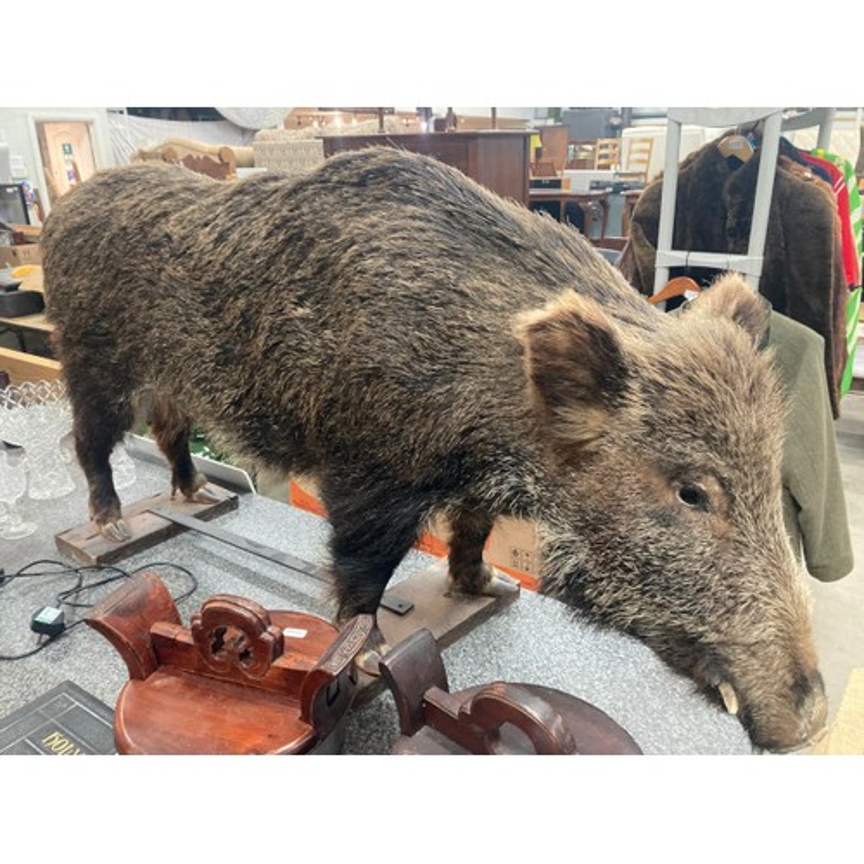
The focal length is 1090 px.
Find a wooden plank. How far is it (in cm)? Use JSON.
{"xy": [140, 527], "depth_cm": 202.3}
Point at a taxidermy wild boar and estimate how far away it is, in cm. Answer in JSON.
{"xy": [451, 398], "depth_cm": 134.1}
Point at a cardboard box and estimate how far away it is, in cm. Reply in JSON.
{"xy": [436, 540], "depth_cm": 208.2}
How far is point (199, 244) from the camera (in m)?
1.557
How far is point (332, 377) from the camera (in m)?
1.420
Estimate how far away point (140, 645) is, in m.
1.435
